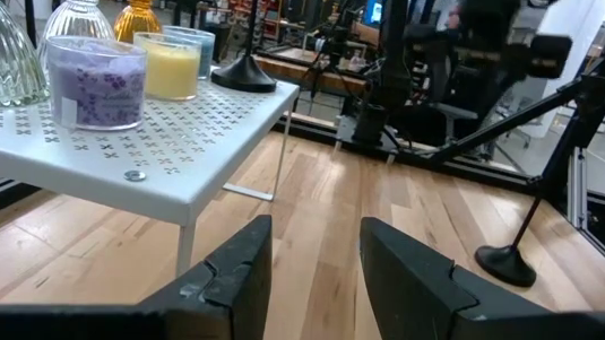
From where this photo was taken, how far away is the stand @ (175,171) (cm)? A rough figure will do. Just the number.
18

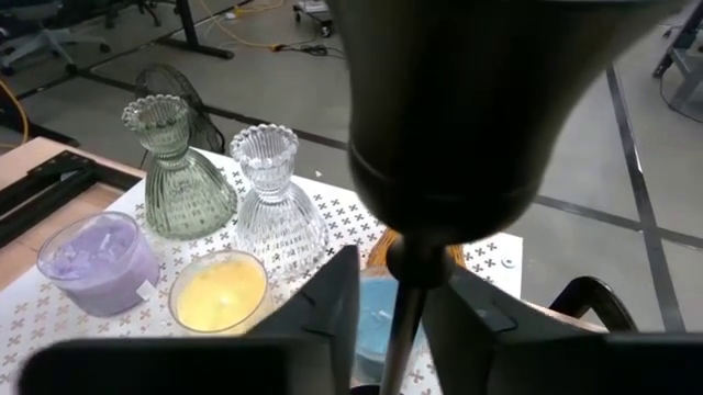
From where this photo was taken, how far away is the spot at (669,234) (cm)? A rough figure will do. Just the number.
164

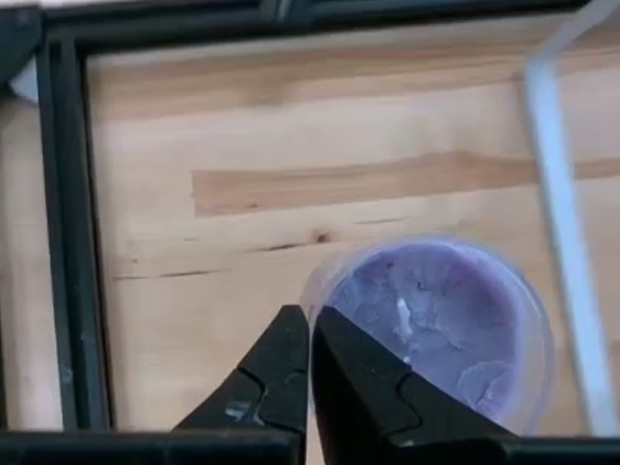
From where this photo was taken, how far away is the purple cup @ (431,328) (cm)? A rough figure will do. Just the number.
12

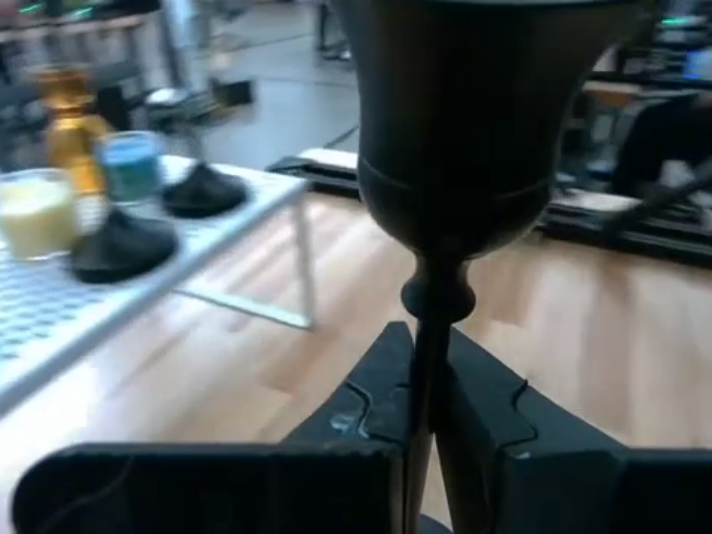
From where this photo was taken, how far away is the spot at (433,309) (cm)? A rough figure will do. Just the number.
8

